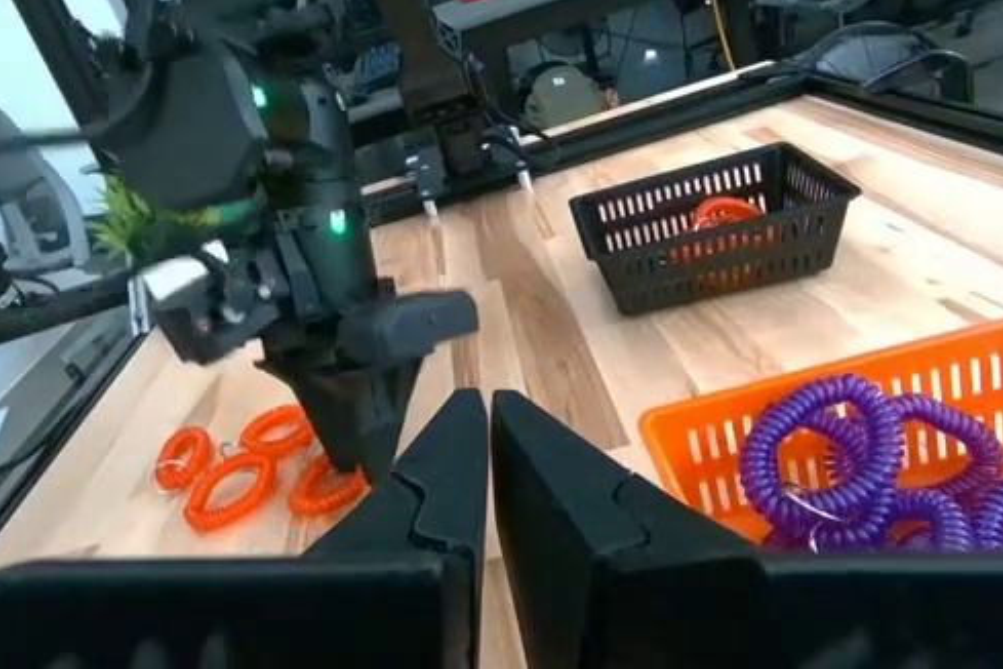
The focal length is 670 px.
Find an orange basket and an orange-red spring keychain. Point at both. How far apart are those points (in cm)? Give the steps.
Orange basket: pixel (997, 368), depth ≈ 24.6 cm
Orange-red spring keychain: pixel (185, 452), depth ≈ 45.5 cm
Difference across the image ≈ 38.9 cm
Depth difference = 45.5 - 24.6 = 20.9 cm
Distance = sqrt(difference across the image^2 + depth difference^2) = sqrt(38.9^2 + 20.9^2) = 44.2 cm
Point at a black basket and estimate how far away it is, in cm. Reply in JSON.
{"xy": [669, 265], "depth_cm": 40.7}
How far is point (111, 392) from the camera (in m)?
0.582
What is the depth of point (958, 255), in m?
0.384
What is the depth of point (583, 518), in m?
0.064
